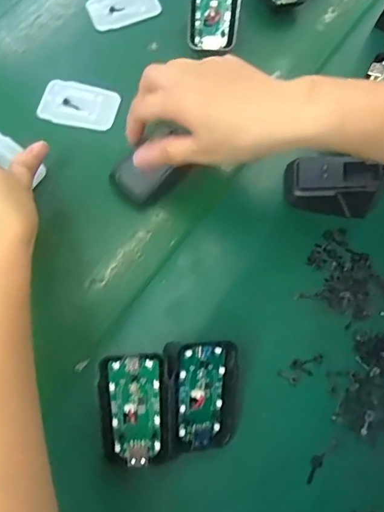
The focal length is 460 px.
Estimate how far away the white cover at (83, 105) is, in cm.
41.2
